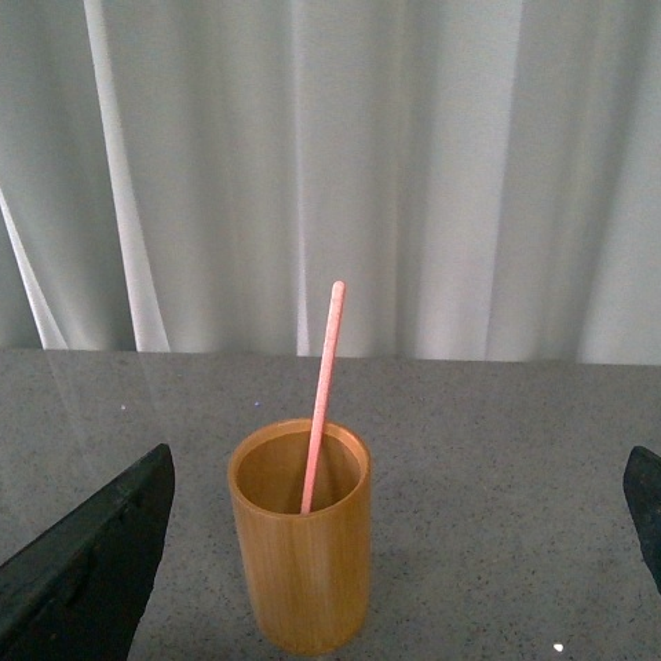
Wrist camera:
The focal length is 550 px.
up/down in my cam frame to face the wooden holder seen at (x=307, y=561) Down
if the hand moves 1.9 inches straight ahead, does it still fall short of the wooden holder
Reply YES or NO. YES
Estimate how far the wooden holder sits to the left or right of the gripper tips. Left: 1.1 inches
